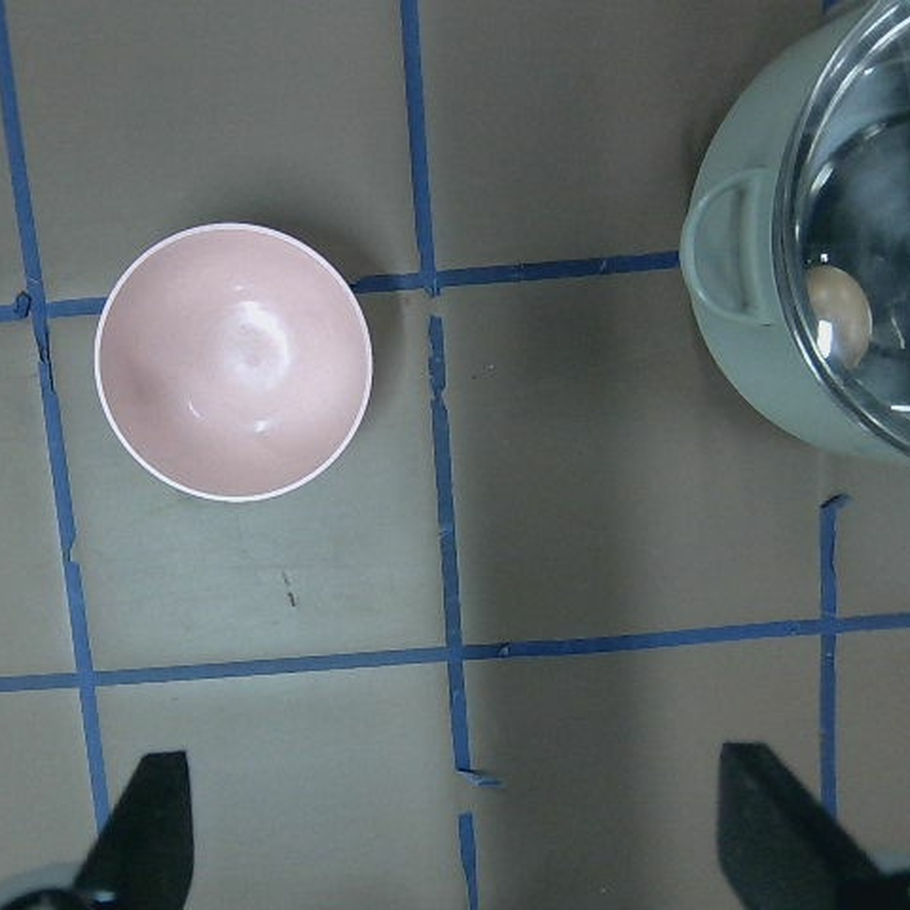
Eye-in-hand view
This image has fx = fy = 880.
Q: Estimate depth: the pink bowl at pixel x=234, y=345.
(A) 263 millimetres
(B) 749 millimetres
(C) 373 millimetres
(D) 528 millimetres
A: (D) 528 millimetres
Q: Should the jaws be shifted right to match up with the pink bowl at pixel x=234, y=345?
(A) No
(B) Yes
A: (A) No
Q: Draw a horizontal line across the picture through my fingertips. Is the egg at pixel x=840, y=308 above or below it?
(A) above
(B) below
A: (A) above
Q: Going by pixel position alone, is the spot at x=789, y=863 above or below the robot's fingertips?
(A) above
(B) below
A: (B) below
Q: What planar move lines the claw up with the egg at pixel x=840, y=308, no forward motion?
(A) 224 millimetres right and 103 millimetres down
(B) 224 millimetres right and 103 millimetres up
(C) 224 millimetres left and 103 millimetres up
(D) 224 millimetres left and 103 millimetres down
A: (B) 224 millimetres right and 103 millimetres up
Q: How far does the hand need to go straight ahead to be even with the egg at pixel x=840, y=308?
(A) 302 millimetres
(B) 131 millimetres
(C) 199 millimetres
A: (A) 302 millimetres
